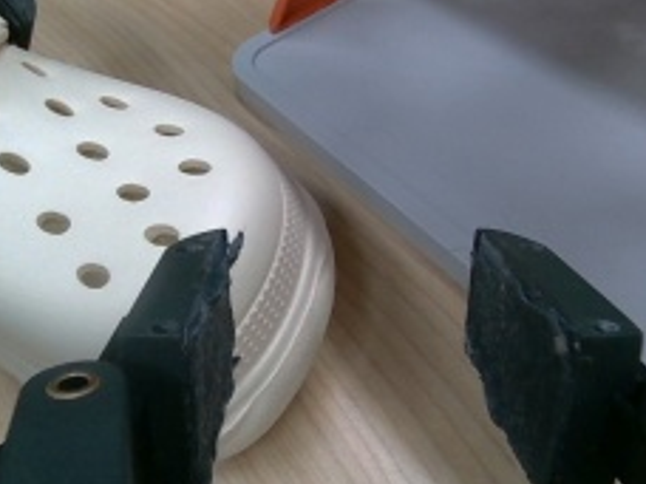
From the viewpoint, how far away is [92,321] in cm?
12.7

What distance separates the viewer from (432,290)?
0.671ft

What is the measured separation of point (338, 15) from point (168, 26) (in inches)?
3.64

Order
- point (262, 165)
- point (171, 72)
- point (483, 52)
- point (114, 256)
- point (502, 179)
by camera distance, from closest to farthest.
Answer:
point (114, 256)
point (262, 165)
point (502, 179)
point (483, 52)
point (171, 72)

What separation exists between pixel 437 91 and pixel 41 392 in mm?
217

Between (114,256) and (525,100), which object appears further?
(525,100)

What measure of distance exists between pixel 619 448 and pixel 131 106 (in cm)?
14.9

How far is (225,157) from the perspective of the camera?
6.43 inches

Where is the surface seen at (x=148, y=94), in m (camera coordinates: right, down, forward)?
(-0.052, -0.044, 0.181)

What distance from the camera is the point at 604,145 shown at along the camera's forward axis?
8.78 inches

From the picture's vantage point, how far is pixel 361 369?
19.0cm

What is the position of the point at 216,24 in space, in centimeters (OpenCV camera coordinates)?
(-5.5, -11.3, 31.7)

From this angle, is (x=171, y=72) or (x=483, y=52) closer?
(x=483, y=52)

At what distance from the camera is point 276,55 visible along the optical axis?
281mm

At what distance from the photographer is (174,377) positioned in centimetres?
7.1

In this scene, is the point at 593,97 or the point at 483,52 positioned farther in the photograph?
the point at 483,52

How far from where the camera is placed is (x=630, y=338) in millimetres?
71

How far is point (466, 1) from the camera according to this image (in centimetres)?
28.9

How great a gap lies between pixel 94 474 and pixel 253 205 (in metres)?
0.106

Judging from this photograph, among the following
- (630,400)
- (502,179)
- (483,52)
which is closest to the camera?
(630,400)

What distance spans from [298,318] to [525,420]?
0.084m

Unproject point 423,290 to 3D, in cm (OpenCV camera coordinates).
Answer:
(3.3, 1.6, 20.5)

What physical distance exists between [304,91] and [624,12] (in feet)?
0.468
